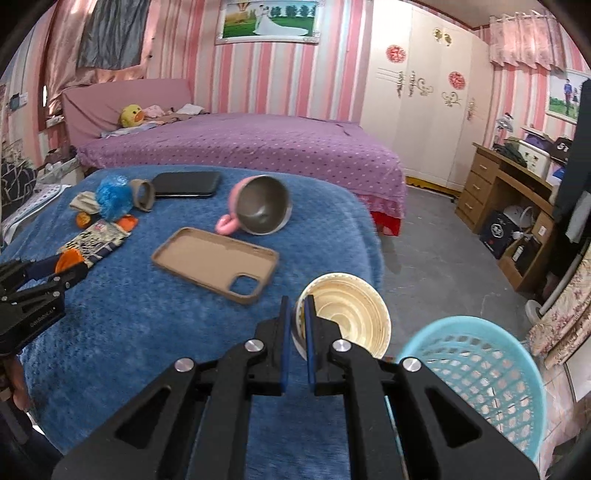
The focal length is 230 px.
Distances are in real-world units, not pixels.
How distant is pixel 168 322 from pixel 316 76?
116.11 inches

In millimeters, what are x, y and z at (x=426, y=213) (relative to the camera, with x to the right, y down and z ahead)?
(1095, -243, 1685)

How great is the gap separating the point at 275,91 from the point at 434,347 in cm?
298.1

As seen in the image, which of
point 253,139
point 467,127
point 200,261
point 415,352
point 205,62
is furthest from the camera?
point 205,62

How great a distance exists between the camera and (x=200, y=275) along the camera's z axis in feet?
0.751

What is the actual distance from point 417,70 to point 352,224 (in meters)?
2.374

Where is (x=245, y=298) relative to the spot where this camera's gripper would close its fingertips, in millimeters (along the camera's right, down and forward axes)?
(-49, 16, 76)

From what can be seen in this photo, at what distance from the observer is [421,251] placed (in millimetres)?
1212

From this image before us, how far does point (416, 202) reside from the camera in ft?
6.056

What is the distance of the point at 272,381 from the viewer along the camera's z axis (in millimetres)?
62

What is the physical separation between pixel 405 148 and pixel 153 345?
253.9cm

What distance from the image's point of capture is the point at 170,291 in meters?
0.208

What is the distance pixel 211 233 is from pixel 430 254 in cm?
129.7

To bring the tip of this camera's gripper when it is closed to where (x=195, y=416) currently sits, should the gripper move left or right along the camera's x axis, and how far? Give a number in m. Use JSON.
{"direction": "left", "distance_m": 0.032}

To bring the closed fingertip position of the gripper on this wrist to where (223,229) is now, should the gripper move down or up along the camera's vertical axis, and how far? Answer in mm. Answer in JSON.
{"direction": "up", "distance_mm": 53}

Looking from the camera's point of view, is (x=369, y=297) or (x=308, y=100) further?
(x=308, y=100)

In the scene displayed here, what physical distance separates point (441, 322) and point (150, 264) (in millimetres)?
340

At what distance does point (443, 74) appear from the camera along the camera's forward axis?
4.940 ft

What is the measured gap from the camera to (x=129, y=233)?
27.4 centimetres

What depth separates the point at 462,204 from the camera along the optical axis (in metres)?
1.725

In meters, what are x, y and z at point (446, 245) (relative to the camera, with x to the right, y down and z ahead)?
(1.022, 0.020, 1.309)

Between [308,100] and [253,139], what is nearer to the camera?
[253,139]

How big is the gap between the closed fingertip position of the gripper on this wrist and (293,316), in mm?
8

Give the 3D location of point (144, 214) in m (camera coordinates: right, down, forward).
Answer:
(-0.258, -0.048, 0.323)

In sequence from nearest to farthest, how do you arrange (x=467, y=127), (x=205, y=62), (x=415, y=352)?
1. (x=415, y=352)
2. (x=467, y=127)
3. (x=205, y=62)

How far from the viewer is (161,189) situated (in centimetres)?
36.9

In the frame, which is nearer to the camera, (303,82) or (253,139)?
(253,139)
